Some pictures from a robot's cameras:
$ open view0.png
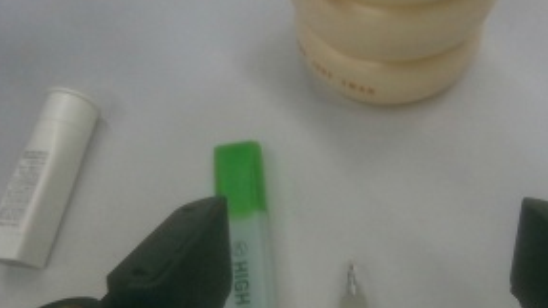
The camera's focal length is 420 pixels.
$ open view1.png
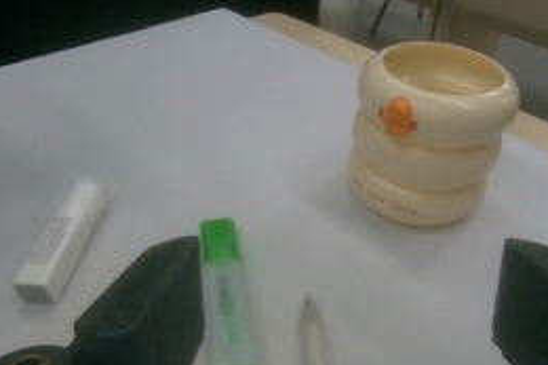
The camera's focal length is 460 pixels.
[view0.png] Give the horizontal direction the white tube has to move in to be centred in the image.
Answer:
Right.
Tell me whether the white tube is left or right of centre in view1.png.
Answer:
Left.
